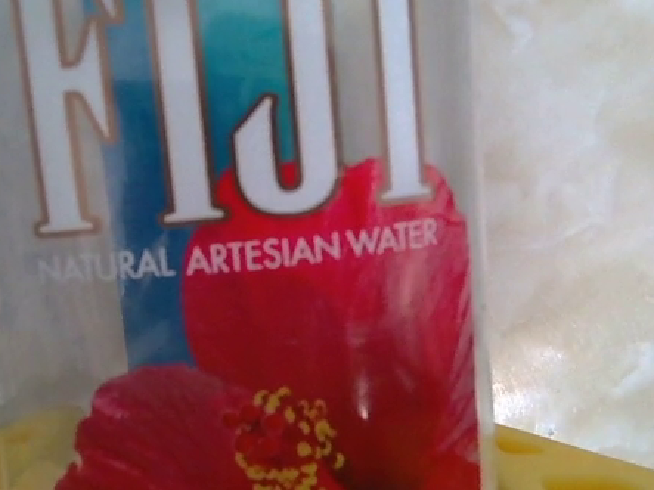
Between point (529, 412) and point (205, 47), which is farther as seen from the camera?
point (529, 412)

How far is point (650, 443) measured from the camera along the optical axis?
0.13 meters

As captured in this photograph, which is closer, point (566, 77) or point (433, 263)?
point (433, 263)

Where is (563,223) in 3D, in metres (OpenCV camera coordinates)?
(0.045, -0.004, 0.116)

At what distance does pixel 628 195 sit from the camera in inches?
4.65

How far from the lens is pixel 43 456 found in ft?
0.19

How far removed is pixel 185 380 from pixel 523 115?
0.08 m

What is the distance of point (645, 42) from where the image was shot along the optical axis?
0.11 metres

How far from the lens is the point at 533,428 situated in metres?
0.12

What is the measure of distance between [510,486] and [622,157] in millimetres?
72

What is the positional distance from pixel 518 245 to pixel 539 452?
44 millimetres

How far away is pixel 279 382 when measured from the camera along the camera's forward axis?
2.21 inches

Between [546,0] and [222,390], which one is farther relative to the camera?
[546,0]

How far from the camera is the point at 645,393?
4.97 inches

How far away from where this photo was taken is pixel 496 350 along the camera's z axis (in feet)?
0.38

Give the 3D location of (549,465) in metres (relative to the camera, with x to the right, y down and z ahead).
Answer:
(0.028, 0.028, 0.077)

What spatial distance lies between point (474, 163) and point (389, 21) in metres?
0.05

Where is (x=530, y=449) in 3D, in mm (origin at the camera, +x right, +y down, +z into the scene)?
(27, 27, 82)

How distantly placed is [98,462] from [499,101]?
0.294 ft

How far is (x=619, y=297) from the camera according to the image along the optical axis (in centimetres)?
12.1
